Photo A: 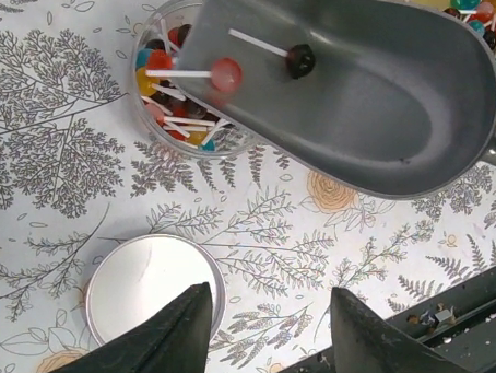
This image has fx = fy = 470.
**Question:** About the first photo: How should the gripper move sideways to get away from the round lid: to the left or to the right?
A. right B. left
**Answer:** A

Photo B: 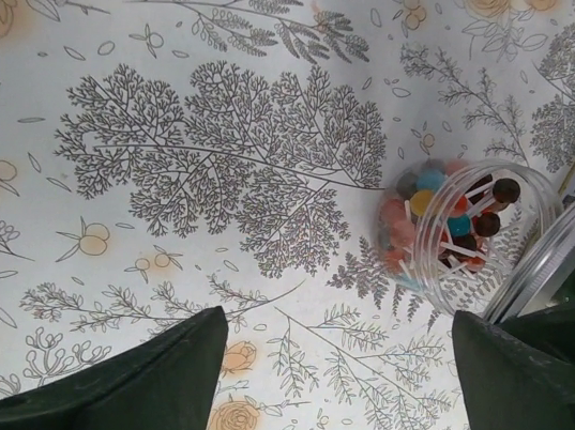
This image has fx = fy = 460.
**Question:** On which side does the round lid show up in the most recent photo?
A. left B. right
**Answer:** B

